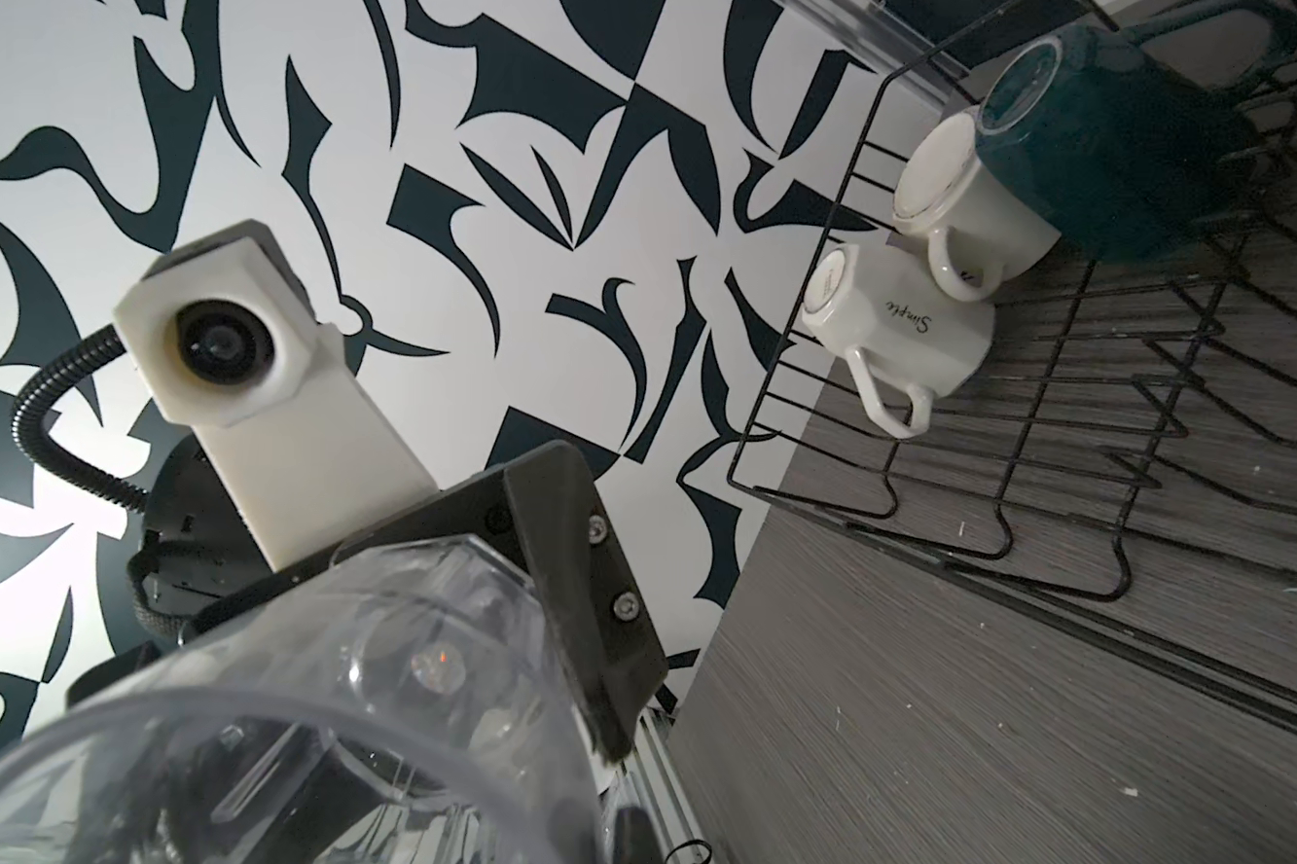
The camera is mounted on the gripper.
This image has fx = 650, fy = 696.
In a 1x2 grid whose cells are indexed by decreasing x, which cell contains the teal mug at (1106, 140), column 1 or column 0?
column 0
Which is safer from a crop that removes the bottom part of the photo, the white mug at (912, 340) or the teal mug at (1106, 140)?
the teal mug
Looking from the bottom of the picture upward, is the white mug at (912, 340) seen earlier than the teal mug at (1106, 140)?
yes
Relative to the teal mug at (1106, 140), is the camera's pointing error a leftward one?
yes
